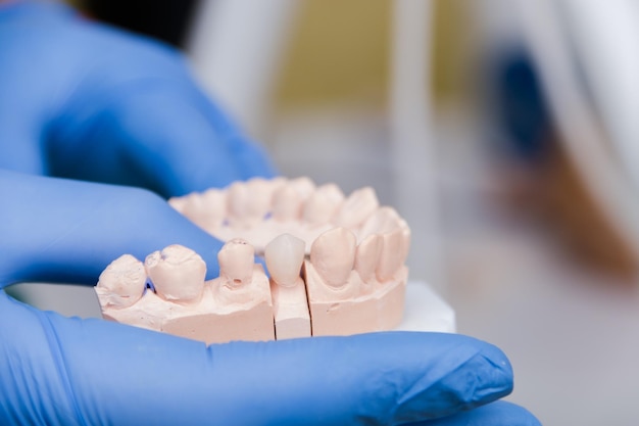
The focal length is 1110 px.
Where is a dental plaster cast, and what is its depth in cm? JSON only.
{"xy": [298, 254], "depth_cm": 18.8}
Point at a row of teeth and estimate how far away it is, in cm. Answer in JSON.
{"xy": [240, 265], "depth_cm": 18.4}
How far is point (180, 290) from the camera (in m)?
0.183
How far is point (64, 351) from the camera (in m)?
0.177
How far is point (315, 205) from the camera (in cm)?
21.8
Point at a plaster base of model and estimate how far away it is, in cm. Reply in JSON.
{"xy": [191, 297], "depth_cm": 18.5}
